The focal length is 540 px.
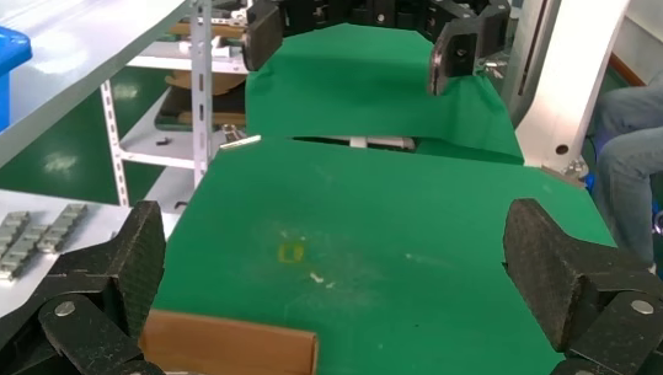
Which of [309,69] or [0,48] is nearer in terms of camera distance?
[0,48]

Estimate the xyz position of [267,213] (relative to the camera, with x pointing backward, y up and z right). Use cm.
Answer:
(-75.1, -3.6, -9.1)

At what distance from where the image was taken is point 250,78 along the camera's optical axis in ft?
4.449

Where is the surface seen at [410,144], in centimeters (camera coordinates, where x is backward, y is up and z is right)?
(-141.3, 11.3, 20.2)

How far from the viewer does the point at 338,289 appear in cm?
64.3

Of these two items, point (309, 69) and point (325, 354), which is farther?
point (309, 69)

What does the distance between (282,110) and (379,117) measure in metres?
0.252

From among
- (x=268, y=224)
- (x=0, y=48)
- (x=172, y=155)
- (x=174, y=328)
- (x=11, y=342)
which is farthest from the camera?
(x=172, y=155)

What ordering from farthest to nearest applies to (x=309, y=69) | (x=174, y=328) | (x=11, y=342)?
(x=309, y=69) → (x=174, y=328) → (x=11, y=342)

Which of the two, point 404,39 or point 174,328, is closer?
point 174,328

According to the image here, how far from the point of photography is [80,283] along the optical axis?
0.113m

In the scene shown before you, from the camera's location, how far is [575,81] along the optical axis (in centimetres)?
187.0

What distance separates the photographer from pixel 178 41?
1605 millimetres

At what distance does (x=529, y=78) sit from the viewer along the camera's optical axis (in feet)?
6.163

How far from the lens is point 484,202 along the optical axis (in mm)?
814

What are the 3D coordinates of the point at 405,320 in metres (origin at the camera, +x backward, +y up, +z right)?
(-0.613, -0.150, 0.082)

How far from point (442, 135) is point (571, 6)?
74.9 centimetres

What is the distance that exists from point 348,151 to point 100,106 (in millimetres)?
2094

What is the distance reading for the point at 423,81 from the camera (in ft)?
4.375

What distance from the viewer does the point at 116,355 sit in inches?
3.58

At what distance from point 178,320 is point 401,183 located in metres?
0.429

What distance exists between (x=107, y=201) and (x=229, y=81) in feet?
2.338

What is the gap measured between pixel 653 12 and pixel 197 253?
3486mm
